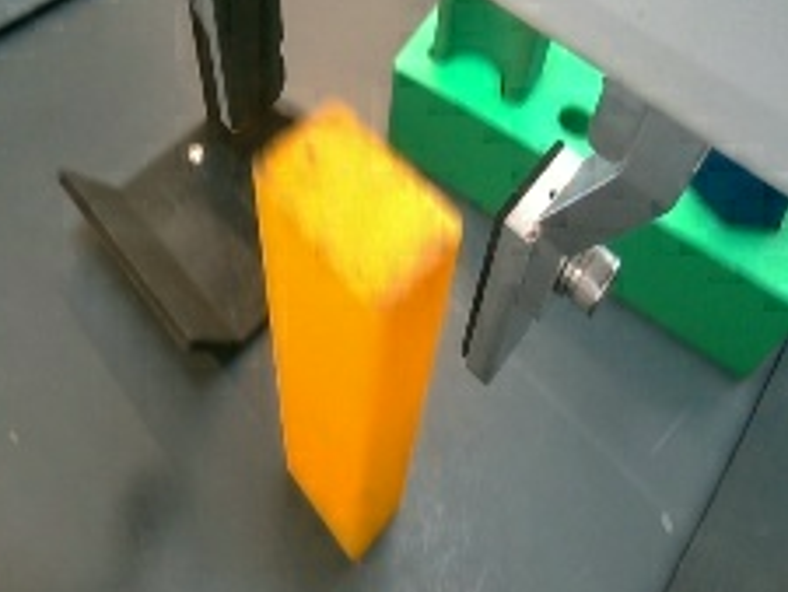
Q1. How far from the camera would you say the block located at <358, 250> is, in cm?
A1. 13.4

